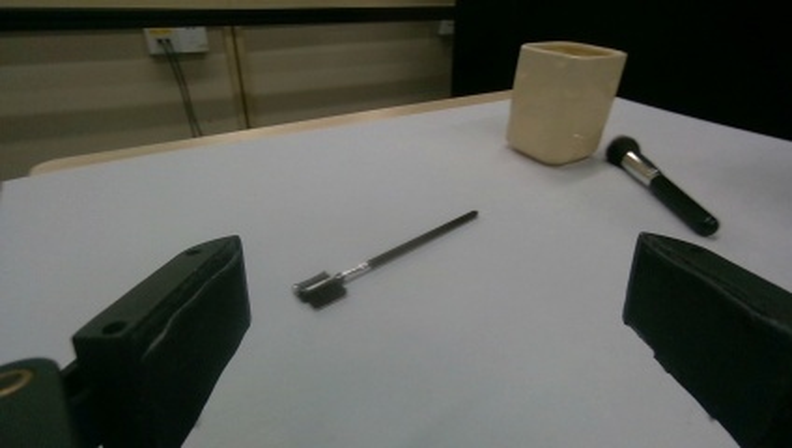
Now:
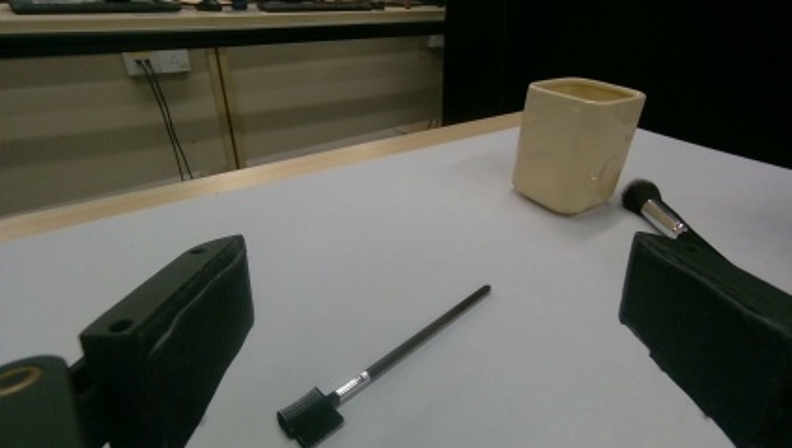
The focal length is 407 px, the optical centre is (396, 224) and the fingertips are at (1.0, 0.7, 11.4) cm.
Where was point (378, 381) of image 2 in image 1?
[376, 271]
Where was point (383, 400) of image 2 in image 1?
[381, 284]
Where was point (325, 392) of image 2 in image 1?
[332, 274]
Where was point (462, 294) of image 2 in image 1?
[452, 215]
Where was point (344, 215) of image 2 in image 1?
[350, 159]
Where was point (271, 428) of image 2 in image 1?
[288, 295]
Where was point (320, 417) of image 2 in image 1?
[328, 289]
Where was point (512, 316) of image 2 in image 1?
[495, 234]
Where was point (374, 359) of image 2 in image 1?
[374, 254]
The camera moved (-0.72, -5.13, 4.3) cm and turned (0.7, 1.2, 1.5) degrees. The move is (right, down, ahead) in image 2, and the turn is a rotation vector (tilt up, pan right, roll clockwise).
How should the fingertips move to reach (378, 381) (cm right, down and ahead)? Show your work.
In image 1: (376, 271)
Lens distortion: small
Without the rotation = (376, 271) rotated by (-0.7, -1.2, -1.5) degrees = (369, 277)
Disparity in y = 277 - 381 = -104 px
Pixels from centre = 277 - 224 = 53 px
Depth = (focal length * move down - pixels from centre * move ahead) / disparity = (407 * (-5.13) - 53 * 4.3) / (-104) = (-2087.91 - 227.9) / (-104) = -2315.81 / (-104) = 22.3 cm
Right of the camera = (x - centre x) * depth / focal length = (378 - 396) * 22.3 / 407 = -1.0 cm
Down from the camera = (y - centre y) * depth / focal length = (381 - 224) * 22.3 / 407 = 8.6 cm
Offset = (right, down, depth) - fingertips = (-1.0, 8.6, 22.3) - (1.0, 0.7, 11.4) = (-2.0, 7.9, 10.9) cm
Between the fingers? no
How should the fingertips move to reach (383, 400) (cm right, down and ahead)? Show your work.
In image 1: (381, 284)
Lens distortion: small
Without the rotation = (381, 284) rotated by (-0.7, -1.2, -1.5) degrees = (374, 290)
Disparity in y = 290 - 400 = -110 px
Pixels from centre = 290 - 224 = 66 px
Depth = (focal length * move down - pixels from centre * move ahead) / disparity = (407 * (-5.13) - 66 * 4.3) / (-110) = (-2087.91 - 283.8) / (-110) = -2371.71 / (-110) = 21.6 cm
Right of the camera = (x - centre x) * depth / focal length = (383 - 396) * 21.6 / 407 = -0.7 cm
Down from the camera = (y - centre y) * depth / focal length = (400 - 224) * 21.6 / 407 = 9.3 cm
Offset = (right, down, depth) - fingertips = (-0.7, 9.3, 21.6) - (1.0, 0.7, 11.4) = (-1.7, 8.6, 10.2) cm
Between the fingers? no
